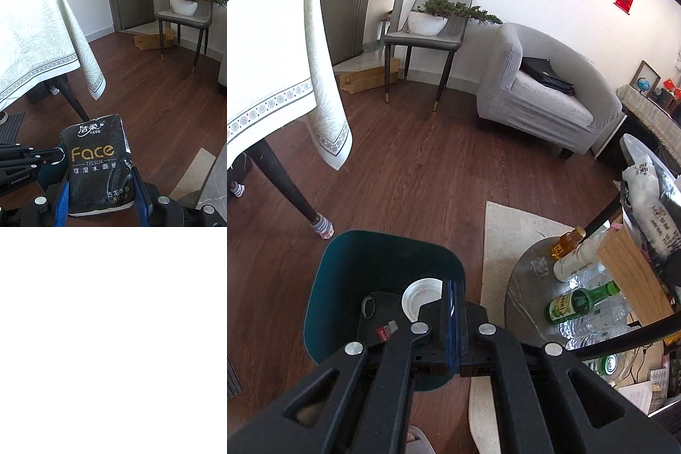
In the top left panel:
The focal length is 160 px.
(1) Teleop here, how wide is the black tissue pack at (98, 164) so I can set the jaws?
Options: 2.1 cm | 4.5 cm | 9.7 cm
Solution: 4.5 cm
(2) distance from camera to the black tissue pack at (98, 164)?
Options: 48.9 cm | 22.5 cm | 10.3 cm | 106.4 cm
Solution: 10.3 cm
